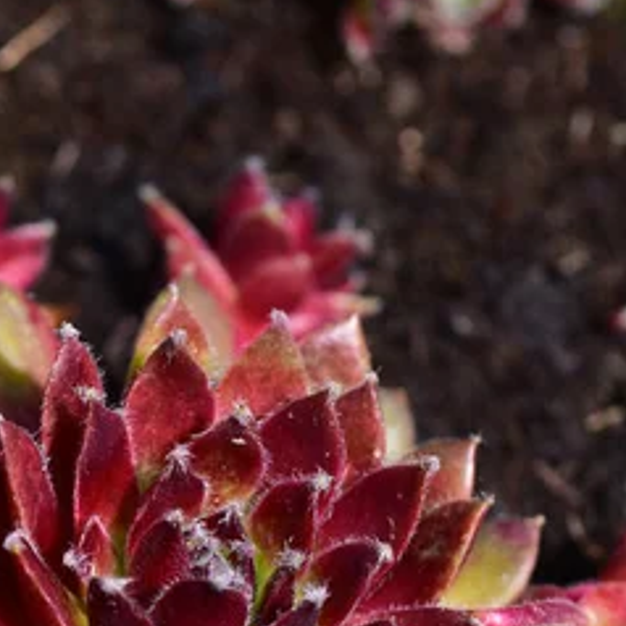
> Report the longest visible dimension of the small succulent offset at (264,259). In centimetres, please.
2.8
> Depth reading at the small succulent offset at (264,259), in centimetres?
31.2
